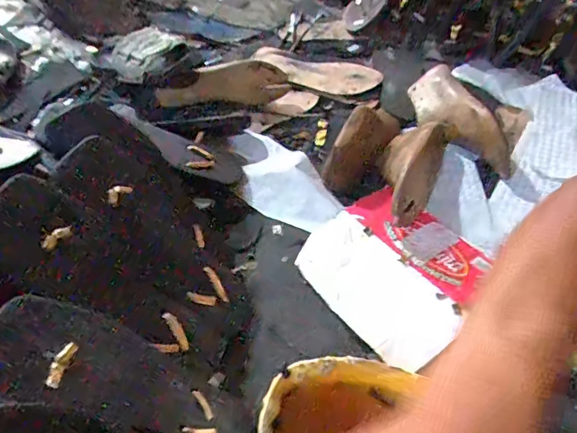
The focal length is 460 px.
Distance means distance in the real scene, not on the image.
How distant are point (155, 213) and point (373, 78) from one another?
1.676ft

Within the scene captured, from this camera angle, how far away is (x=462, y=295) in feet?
1.758

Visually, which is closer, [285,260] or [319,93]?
[285,260]

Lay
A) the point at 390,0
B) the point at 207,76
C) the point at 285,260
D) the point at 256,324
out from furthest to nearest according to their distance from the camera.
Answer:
1. the point at 390,0
2. the point at 207,76
3. the point at 285,260
4. the point at 256,324

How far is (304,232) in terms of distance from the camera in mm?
631

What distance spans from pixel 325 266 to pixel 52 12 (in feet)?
2.930

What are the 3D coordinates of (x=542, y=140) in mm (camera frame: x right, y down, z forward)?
(409, -123, 737)

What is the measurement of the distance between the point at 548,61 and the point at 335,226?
0.578 m

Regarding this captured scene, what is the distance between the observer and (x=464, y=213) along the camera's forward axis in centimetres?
66.9

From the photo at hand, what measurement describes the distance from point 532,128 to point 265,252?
0.494m

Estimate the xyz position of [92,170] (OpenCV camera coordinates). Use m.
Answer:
(-0.215, -0.050, 0.501)

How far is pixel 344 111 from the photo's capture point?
31.44 inches

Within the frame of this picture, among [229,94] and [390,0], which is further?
[390,0]

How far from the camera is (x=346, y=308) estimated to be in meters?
0.551

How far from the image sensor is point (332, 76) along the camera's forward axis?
86.2 cm

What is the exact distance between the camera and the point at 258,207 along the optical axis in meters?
0.647

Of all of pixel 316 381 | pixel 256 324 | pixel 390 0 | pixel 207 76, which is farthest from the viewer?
pixel 390 0

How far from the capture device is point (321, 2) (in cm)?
107.0

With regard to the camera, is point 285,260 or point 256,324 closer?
point 256,324

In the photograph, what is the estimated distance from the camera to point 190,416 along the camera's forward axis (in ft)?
1.415

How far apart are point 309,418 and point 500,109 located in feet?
2.032

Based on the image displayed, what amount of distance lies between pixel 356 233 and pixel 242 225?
0.154 metres

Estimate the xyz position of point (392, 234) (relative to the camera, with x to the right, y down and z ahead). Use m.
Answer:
(0.137, 0.024, 0.603)
